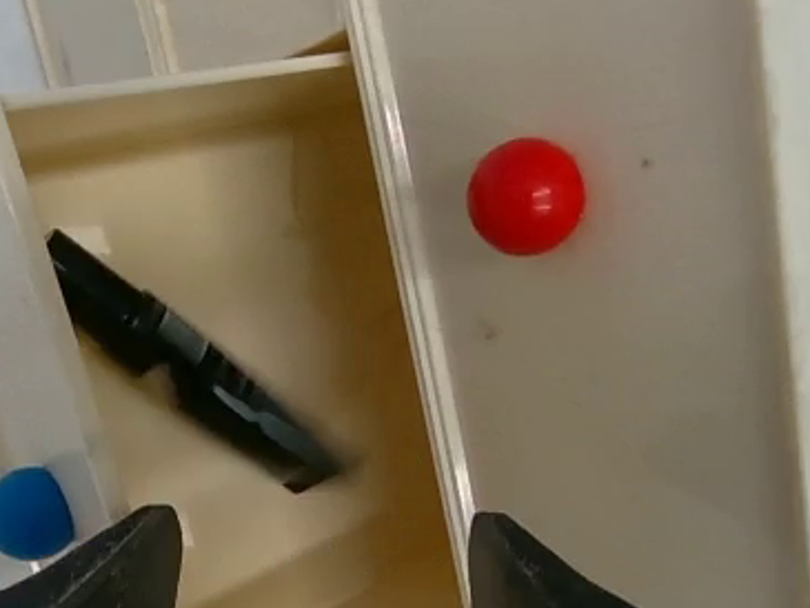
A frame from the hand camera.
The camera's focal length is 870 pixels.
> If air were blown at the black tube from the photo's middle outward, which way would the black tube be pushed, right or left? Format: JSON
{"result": "left"}
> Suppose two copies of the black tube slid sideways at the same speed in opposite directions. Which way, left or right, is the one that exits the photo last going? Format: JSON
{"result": "right"}
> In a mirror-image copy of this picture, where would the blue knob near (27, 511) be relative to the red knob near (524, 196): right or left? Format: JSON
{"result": "right"}
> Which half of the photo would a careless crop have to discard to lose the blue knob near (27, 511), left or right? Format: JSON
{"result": "left"}
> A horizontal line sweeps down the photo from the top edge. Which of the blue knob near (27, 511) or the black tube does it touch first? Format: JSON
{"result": "the black tube"}
